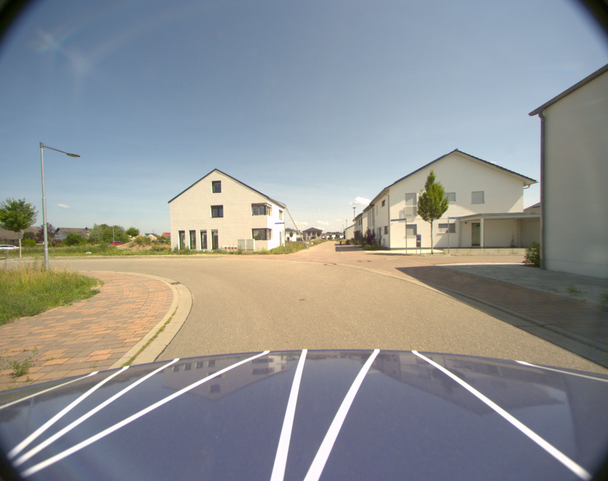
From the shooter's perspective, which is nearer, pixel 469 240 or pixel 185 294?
pixel 185 294

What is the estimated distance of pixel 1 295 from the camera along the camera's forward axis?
530 cm

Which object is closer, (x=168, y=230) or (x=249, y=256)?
(x=249, y=256)

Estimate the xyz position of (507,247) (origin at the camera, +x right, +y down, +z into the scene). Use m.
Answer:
(18.58, 0.39, 19.60)

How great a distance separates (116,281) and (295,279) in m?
8.18

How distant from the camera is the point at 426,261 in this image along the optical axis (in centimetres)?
1280

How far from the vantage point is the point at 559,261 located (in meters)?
7.44

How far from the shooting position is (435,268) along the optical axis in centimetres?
1005

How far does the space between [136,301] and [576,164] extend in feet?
47.5

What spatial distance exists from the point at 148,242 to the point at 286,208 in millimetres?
19364

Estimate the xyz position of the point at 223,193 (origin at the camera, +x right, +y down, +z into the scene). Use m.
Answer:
(-9.32, -5.65, 24.28)

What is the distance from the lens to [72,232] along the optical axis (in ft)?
260

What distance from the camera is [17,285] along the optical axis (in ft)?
19.8

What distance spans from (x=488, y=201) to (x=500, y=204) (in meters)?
1.06

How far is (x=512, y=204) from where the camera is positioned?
63.7 ft

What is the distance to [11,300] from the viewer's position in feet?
17.3

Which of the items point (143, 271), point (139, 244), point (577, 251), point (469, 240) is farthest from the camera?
point (139, 244)

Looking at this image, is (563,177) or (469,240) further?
(469,240)

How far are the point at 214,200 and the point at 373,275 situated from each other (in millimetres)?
21259

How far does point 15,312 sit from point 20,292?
7.48ft

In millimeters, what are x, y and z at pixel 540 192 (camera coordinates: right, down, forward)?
(8854, -1889, 8041)

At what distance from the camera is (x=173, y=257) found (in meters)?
19.5

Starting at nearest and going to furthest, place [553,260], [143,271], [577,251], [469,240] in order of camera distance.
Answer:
[577,251] → [553,260] → [143,271] → [469,240]
